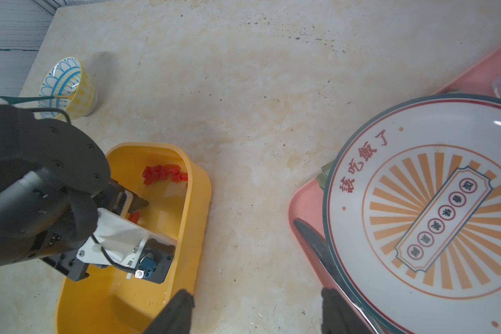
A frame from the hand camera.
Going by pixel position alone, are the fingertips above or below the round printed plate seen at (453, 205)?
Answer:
below
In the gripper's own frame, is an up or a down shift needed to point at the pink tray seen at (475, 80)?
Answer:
up
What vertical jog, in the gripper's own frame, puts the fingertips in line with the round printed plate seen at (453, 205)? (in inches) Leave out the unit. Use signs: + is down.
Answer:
+1.3
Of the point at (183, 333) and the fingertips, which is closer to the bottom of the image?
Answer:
the point at (183, 333)
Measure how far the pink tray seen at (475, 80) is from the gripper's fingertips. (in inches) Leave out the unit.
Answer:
11.5
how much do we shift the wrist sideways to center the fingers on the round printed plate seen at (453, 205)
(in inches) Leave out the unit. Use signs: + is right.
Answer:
+6.9
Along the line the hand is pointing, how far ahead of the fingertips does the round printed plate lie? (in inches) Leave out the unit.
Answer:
4.1
